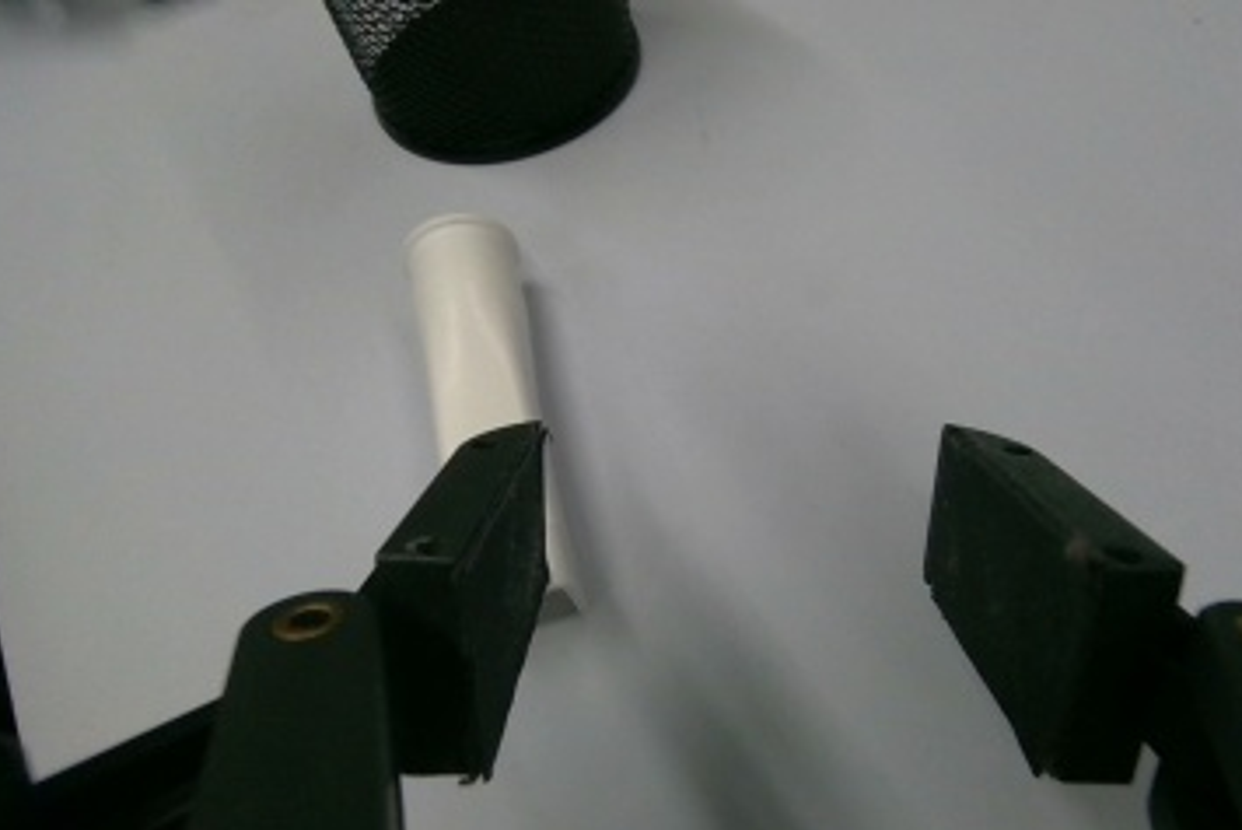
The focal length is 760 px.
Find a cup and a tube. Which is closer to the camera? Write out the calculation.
Cup: pixel (491, 71), depth ≈ 19.1 cm
Tube: pixel (481, 362), depth ≈ 15.2 cm
Comparison: 15.2 < 19.1
Closer to the camera: tube
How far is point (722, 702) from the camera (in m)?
0.135
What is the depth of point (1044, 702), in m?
0.074
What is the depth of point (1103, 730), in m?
0.071
